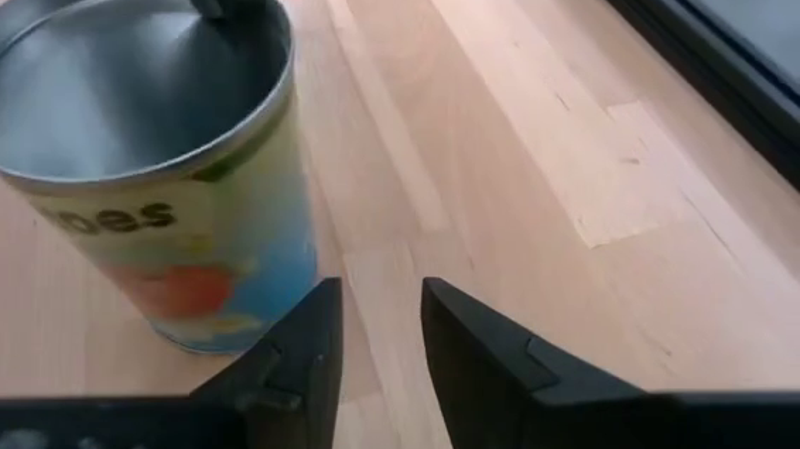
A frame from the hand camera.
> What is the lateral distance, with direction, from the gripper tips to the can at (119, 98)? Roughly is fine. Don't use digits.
left: two inches
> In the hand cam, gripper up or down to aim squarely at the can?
up
